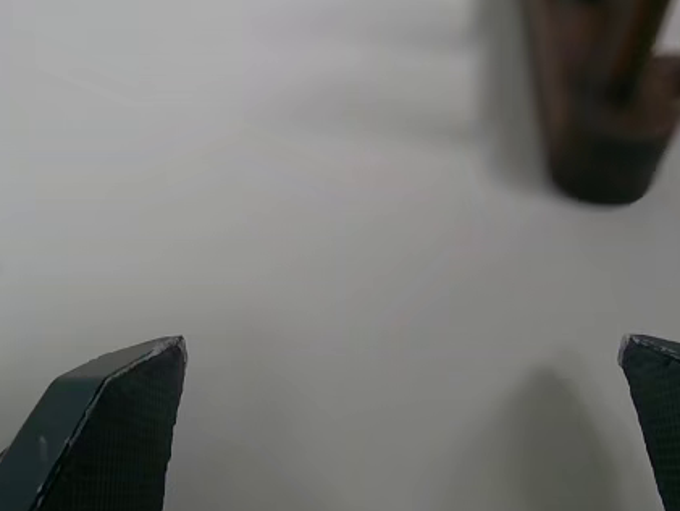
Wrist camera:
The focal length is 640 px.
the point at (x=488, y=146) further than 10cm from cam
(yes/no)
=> yes
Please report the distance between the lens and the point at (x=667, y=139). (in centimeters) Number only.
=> 12
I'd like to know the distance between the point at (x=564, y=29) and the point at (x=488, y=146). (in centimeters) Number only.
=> 3
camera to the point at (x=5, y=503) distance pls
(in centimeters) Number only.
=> 6
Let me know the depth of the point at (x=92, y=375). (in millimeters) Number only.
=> 76
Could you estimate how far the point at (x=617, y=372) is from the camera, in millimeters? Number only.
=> 111
